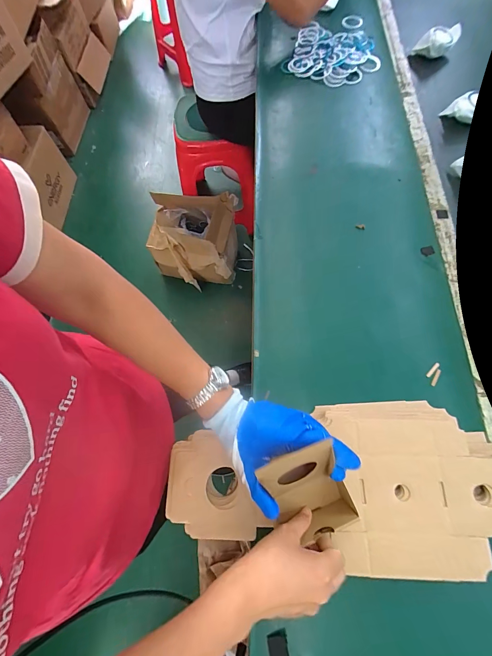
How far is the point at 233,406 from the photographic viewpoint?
37.0 centimetres

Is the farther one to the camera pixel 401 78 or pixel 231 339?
pixel 231 339

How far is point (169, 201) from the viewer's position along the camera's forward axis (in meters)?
1.262

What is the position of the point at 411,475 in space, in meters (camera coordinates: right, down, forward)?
(0.232, 0.205, 0.418)

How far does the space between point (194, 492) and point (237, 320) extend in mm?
964

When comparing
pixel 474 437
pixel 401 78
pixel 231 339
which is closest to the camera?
pixel 474 437

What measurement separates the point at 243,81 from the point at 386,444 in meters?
1.074

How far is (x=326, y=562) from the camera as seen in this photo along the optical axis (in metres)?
0.319

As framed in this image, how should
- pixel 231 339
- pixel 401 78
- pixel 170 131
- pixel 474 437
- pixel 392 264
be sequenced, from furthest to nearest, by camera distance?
pixel 170 131 > pixel 231 339 > pixel 401 78 > pixel 392 264 > pixel 474 437

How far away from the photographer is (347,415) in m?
0.454

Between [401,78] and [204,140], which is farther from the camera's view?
[204,140]

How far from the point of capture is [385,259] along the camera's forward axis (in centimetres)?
56.1

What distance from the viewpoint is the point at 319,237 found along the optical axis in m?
0.593

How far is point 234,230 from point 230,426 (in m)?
1.182

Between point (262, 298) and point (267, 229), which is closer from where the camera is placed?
point (262, 298)

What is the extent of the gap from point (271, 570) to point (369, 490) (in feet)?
0.612

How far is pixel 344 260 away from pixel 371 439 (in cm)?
31.7

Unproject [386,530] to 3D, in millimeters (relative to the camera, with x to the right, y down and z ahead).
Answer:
(184, 266, 394)

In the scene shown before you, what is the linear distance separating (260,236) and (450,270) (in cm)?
35.9

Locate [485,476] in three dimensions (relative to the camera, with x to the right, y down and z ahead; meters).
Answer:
(0.331, 0.205, 0.413)

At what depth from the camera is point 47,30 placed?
1558 millimetres

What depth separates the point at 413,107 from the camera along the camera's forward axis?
719 mm

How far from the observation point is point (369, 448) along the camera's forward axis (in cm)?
42.8
